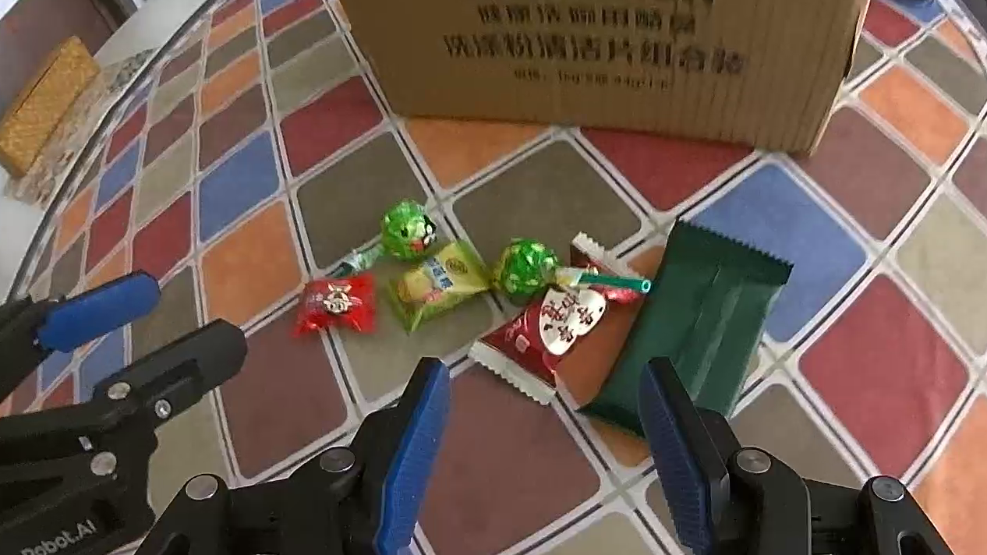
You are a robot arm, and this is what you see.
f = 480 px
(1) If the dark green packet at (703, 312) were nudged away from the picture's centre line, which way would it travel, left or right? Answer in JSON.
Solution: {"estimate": "right"}
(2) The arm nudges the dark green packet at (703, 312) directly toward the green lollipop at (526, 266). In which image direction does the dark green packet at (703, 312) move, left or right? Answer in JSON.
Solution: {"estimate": "left"}
